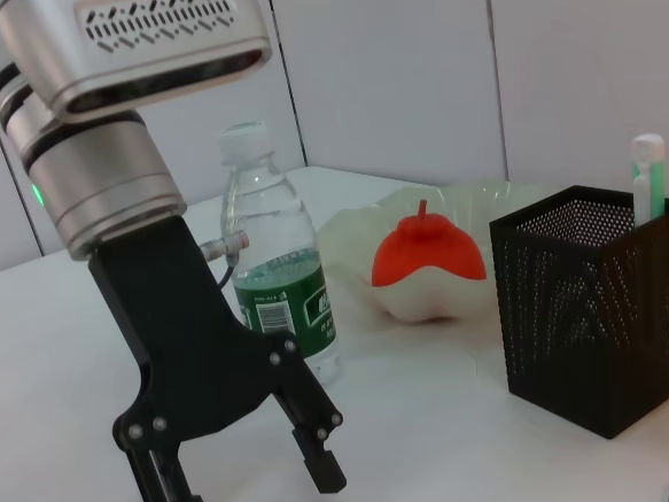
the bottle near (273, 282) depth (centimetres):
43
measured distance the bottle near (273, 282) to the spot at pixel (364, 7) (centimetres):
53
estimated depth of the spot at pixel (62, 429) (centimetres):
48
nearest to cam (the spot at pixel (648, 68)|the spot at pixel (547, 178)):
spot at pixel (648, 68)
the spot at pixel (364, 7) observed depth (centimetres):
86
the spot at pixel (296, 315) z distance from camera (centimetres):
44
more distant: the spot at pixel (285, 392) or the spot at pixel (535, 2):
spot at pixel (535, 2)
d(the spot at pixel (547, 178), the spot at pixel (285, 392)) (centimetres):
51
